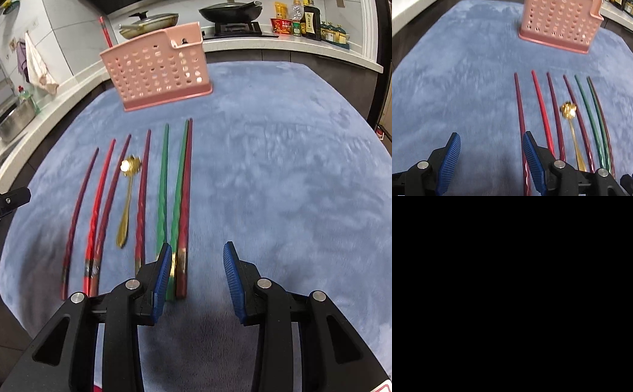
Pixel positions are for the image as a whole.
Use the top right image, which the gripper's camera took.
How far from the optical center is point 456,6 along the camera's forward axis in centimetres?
41.2

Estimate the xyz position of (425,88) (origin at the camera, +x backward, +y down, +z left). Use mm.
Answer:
(-219, -15, 140)

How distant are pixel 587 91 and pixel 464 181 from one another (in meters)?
0.253

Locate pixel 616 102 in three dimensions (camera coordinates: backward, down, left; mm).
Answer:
(-269, 11, -220)

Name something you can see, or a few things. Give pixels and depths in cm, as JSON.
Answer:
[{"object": "pink perforated utensil holder", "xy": [559, 18], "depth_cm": 28.3}, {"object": "gold spoon", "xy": [571, 125], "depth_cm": 22.3}, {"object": "blue mat", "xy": [453, 87], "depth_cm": 22.8}]

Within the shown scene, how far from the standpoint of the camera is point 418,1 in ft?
1.027

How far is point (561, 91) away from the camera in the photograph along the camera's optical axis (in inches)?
10.18

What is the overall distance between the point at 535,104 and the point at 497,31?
0.687 feet

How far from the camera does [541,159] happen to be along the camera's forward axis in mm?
85

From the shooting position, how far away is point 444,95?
0.217m

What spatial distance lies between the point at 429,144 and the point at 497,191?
0.338ft

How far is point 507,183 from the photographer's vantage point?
0.163 m

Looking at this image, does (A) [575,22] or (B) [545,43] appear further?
(B) [545,43]

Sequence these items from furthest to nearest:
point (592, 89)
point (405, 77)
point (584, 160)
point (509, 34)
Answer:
point (509, 34)
point (592, 89)
point (405, 77)
point (584, 160)

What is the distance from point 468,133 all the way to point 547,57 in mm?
216

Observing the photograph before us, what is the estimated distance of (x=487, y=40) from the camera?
31.2cm

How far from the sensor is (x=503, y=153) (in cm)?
18.3

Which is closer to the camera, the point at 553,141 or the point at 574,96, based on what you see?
the point at 553,141
